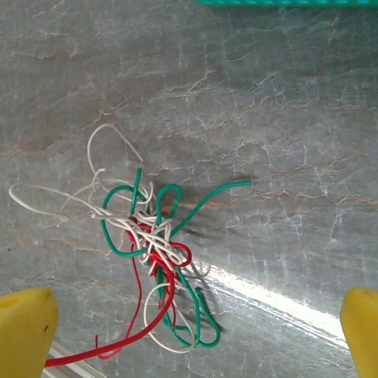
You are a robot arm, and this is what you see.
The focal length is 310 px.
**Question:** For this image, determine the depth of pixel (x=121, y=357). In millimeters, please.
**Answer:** 282 millimeters

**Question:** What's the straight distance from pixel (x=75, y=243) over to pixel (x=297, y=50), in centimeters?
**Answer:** 25.1 centimeters

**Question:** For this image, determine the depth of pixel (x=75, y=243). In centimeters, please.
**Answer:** 30.0 centimeters

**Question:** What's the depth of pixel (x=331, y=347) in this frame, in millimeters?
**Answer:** 196 millimeters

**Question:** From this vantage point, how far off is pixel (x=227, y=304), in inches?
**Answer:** 9.0 inches

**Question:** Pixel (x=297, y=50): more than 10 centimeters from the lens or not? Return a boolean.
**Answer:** true

